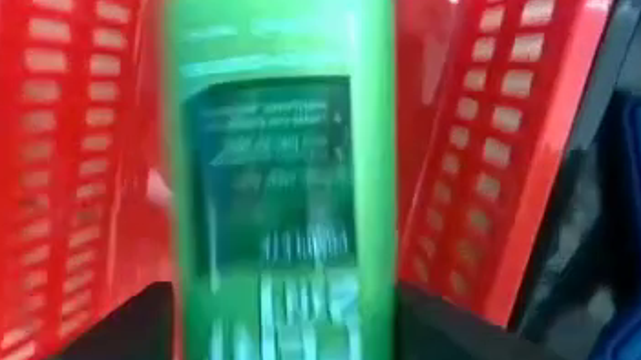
1. From fingertips to the bright green mini bottle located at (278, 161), what's the distance? No need to be exact.
Distance from the claw tips to the bright green mini bottle is estimated at 0.03 m.
